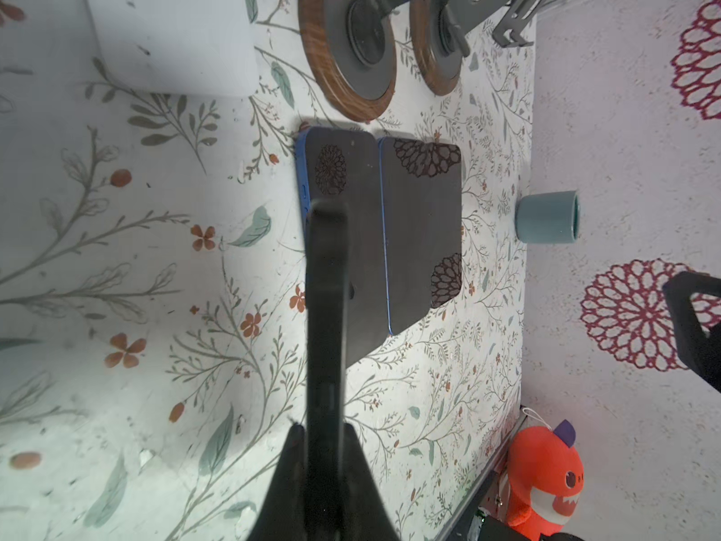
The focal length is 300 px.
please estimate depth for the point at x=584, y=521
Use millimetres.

633 mm

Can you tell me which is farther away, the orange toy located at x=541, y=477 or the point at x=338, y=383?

The orange toy located at x=541, y=477

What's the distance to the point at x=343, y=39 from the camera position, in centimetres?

18.6 cm

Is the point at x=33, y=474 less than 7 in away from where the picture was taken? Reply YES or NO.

YES

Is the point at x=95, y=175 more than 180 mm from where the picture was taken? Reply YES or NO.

NO

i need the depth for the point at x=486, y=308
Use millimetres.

451 mm

